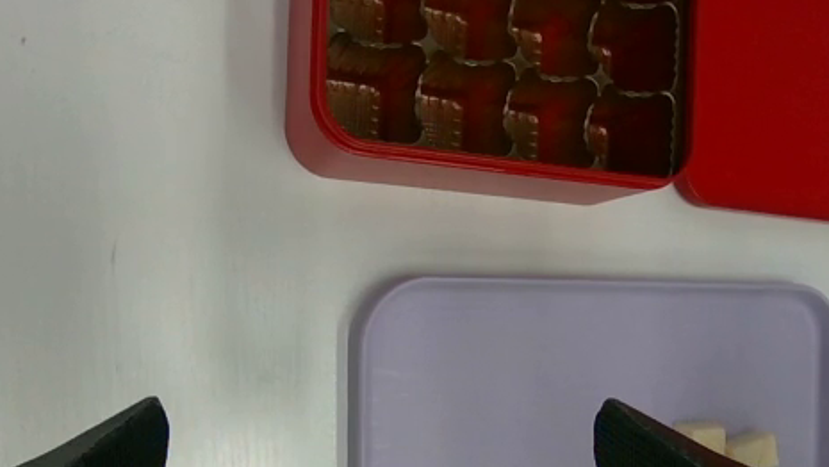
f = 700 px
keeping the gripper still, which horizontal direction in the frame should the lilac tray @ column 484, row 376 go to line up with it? left
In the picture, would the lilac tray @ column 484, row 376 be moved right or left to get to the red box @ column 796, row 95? right
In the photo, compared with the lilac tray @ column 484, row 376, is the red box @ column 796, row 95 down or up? up
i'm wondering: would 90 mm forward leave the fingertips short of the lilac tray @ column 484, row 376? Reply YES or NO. YES
